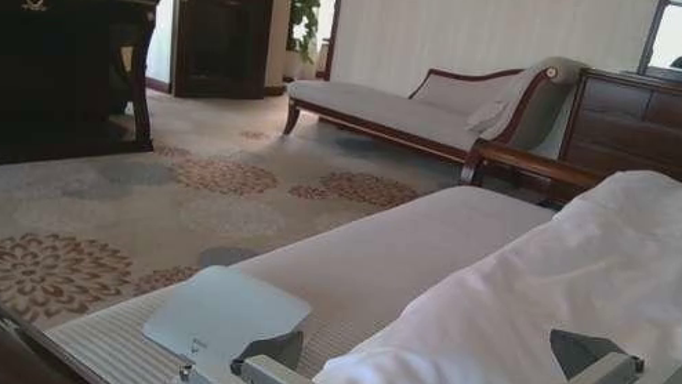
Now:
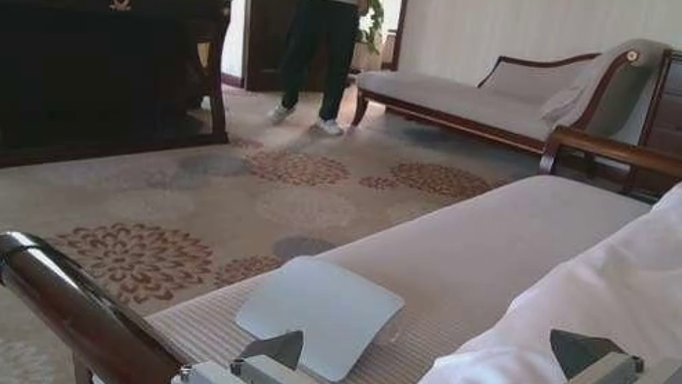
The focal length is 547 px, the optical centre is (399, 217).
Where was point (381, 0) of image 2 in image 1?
[315, 9]
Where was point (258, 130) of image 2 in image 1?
[185, 138]
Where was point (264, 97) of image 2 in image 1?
[193, 104]
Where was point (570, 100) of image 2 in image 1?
[496, 113]
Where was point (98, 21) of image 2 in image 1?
[9, 21]
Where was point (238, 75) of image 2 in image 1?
[165, 80]
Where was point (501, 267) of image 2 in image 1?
[415, 275]
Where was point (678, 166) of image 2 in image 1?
[589, 178]
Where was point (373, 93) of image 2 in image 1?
[304, 102]
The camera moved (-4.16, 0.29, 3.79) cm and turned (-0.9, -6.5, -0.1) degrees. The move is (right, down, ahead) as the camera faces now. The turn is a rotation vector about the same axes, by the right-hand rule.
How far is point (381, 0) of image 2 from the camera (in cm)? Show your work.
Same point in image 1: (315, 9)
Lens distortion: small
Corrected for the turn = (315, 9) rotated by (0.9, 6.5, 0.1) degrees = (378, 1)
Parallax in x = 378 − 381 = -3 px, too small to triangulate
Estimated depth ≈ 545.3 cm
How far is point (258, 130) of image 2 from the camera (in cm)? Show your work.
Same point in image 1: (185, 138)
Lens distortion: small
Corrected for the turn = (185, 138) rotated by (0.9, 6.5, 0.1) degrees = (254, 132)
Parallax in x = 254 − 258 = -4 px, too small to triangulate
Estimated depth ≈ 338.1 cm
